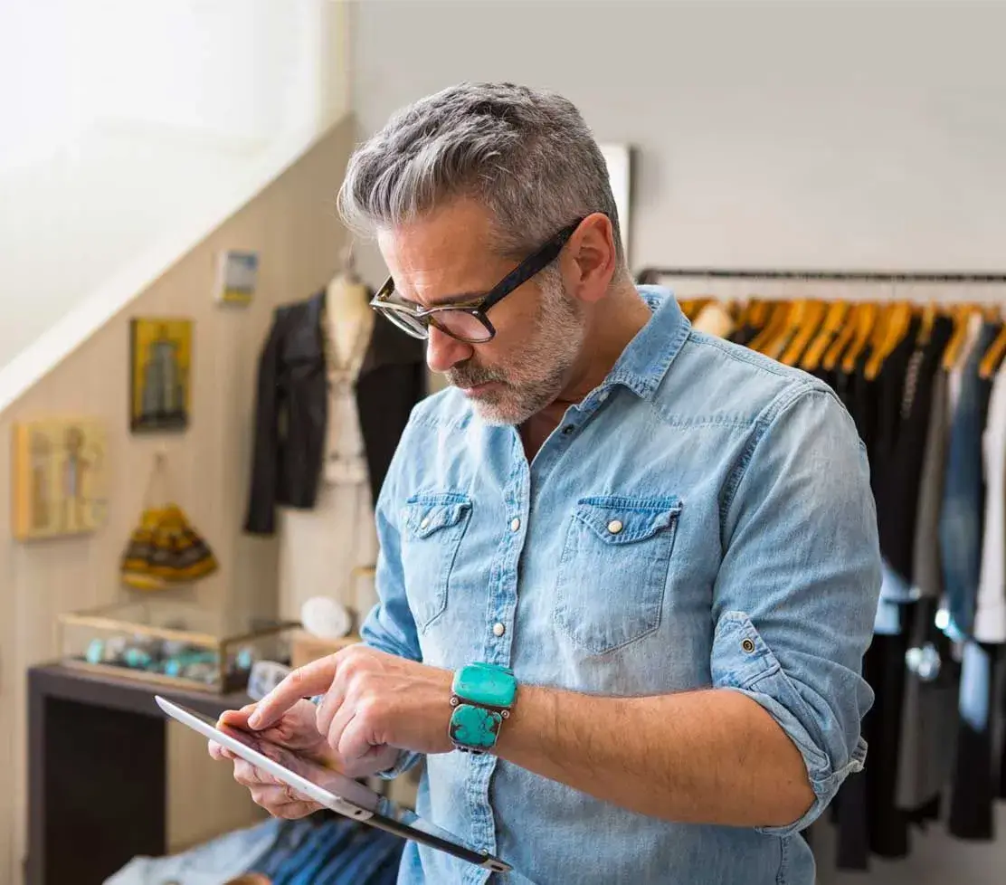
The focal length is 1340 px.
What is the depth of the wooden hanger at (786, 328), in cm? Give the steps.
Edges: (804, 302), (769, 356)
Real span ≈ 17.7 cm
Span in pixels = √((804 − 769)² + (356 − 302)²) = 64 px
Distance from the camera = focal length × real span ÷ span in pixels = 1340 × 17.7 ÷ 64 = 370.6 cm
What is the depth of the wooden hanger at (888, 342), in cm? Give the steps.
Edges: (906, 302), (871, 379)
Real span ≈ 22.1 cm
Span in pixels = √((906 − 871)² + (379 − 302)²) = 85 px
Distance from the camera = focal length × real span ÷ span in pixels = 1340 × 22.1 ÷ 85 = 348.4 cm
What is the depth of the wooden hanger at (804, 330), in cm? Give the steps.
Edges: (819, 300), (791, 365)
Real span ≈ 19.4 cm
Span in pixels = √((819 − 791)² + (365 − 300)²) = 71 px
Distance from the camera = focal length × real span ÷ span in pixels = 1340 × 19.4 ÷ 71 = 366.1 cm
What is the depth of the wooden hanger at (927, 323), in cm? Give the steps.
Edges: (930, 303), (920, 344)
Real span ≈ 11.2 cm
Span in pixels = √((930 − 920)² + (344 − 303)²) = 42 px
Distance from the camera = focal length × real span ÷ span in pixels = 1340 × 11.2 ÷ 42 = 357.3 cm
